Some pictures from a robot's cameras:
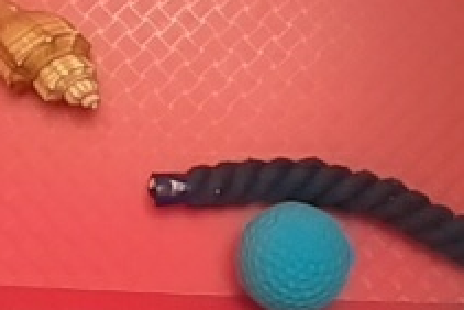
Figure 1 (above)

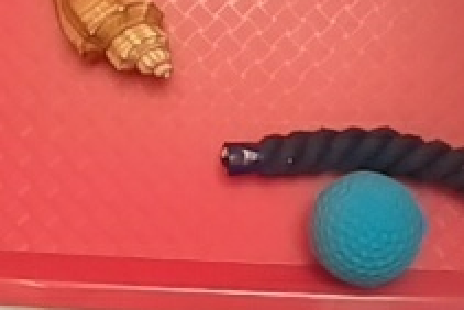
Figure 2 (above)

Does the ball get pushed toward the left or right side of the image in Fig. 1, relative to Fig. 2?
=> left
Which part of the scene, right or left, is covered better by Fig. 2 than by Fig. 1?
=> left
